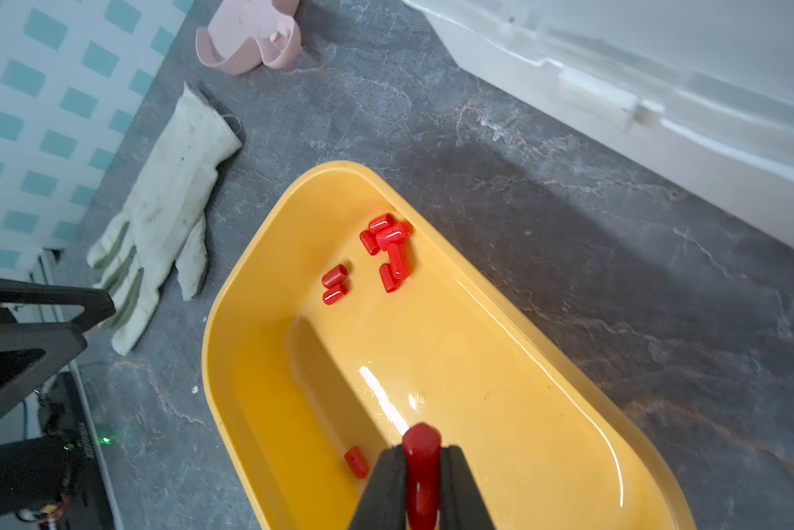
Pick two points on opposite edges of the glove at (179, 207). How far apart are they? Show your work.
Real size ≈ 24.7 cm
Opposite edges: (109, 328), (228, 125)
Size in pixels = √((228 - 109)² + (328 - 125)²) = 235 px
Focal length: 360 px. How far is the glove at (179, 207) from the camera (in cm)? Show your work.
Distance from the camera = focal length × real size / size in pixels = 360 × 24.7 / 235 = 37.8 cm
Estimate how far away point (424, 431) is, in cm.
8.7
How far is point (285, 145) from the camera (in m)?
0.317
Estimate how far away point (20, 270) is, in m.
0.523
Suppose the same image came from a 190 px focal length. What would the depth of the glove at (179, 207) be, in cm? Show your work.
Distance from the camera = focal length × real size / size in pixels = 190 × 24.7 / 235 = 20.0 cm
